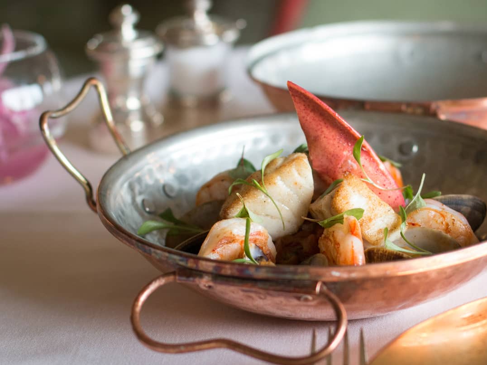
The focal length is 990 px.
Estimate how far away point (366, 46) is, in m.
0.75
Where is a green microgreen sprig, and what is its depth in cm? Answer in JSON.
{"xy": [262, 185], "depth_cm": 43.8}
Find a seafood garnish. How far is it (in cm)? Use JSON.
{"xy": [338, 145], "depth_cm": 46.0}
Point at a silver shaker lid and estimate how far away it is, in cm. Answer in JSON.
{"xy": [123, 39], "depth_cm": 67.4}
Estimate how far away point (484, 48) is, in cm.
74.5
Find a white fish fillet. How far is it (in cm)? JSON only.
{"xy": [283, 191], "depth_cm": 43.8}
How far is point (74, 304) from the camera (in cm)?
46.3
